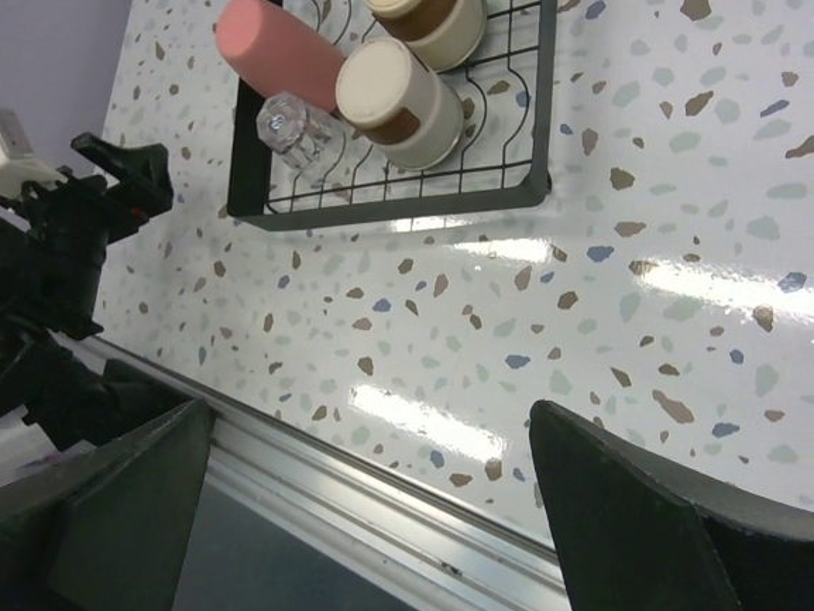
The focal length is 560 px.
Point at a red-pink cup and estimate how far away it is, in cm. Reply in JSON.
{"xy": [272, 50], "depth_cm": 44.8}
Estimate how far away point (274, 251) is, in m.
0.58
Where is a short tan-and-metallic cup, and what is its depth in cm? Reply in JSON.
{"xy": [395, 99], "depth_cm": 38.6}
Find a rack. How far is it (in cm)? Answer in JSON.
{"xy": [495, 170], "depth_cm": 46.1}
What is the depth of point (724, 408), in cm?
36.9
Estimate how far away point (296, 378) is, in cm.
55.4
